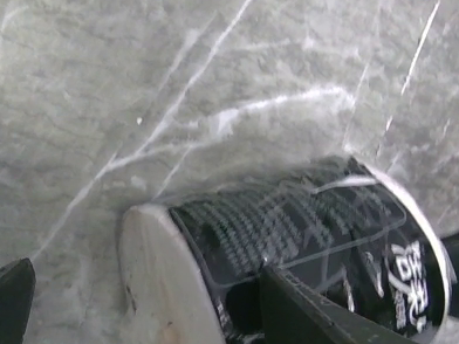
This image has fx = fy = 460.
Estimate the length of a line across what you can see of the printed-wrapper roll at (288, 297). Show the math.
Physical size ~ 14.3 cm
Edge pixels: (132, 337), (447, 257)
Size in the image = sqrt((447 - 132)**2 + (337 - 257)**2) = 325 px
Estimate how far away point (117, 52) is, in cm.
20.3
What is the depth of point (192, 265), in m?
0.154
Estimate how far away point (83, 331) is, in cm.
22.5
